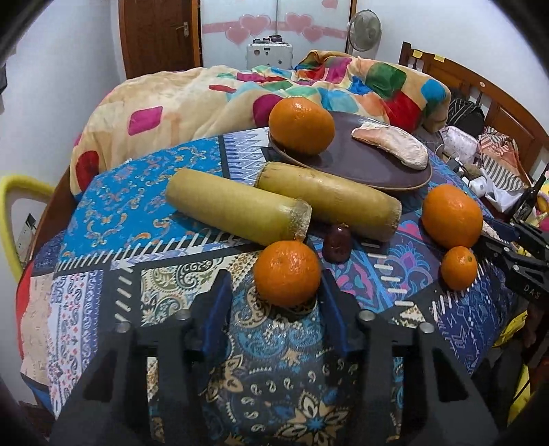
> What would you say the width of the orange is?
1.4 inches.
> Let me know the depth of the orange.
3.9 inches.
